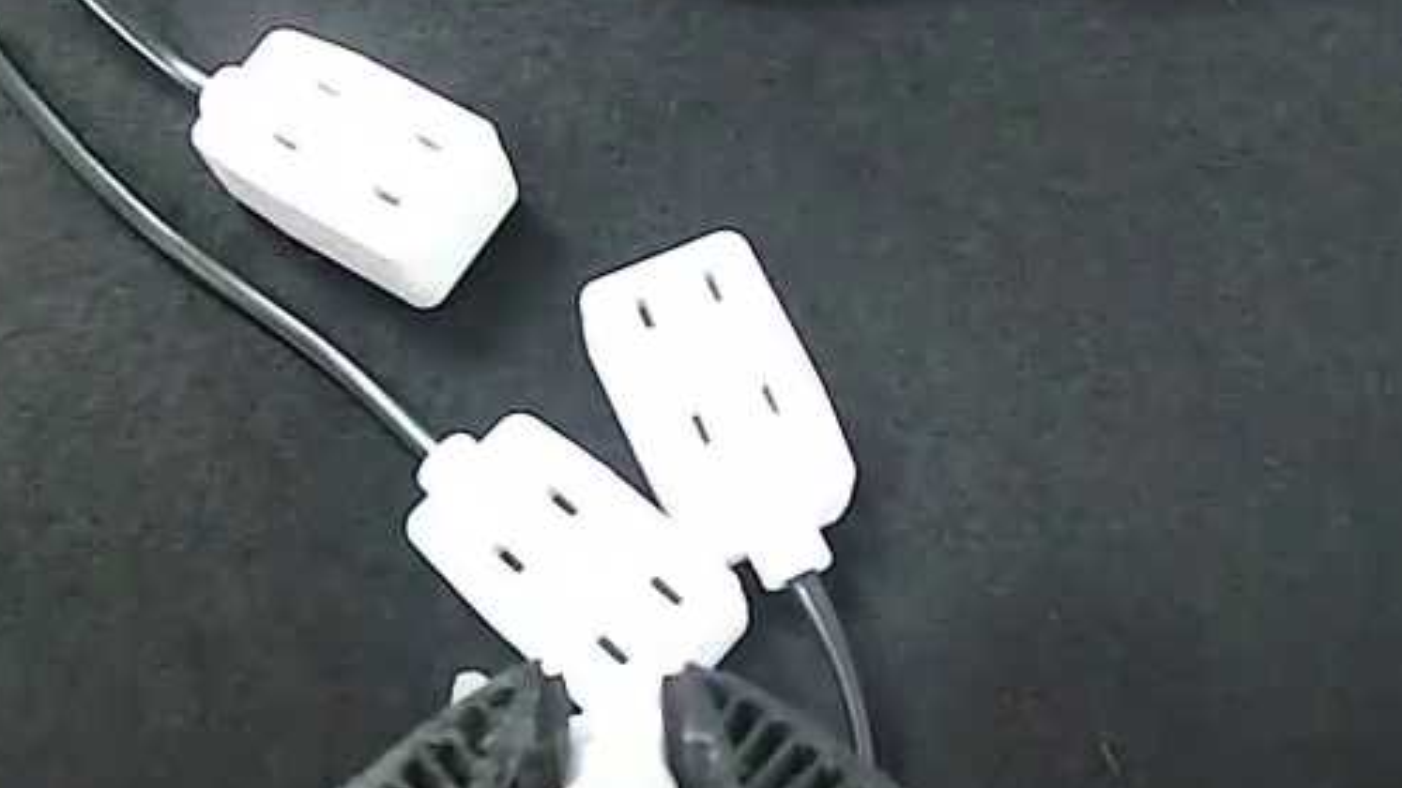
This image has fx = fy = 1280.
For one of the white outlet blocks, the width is 3.3 centimeters.
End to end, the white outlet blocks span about 5.5 centimeters.
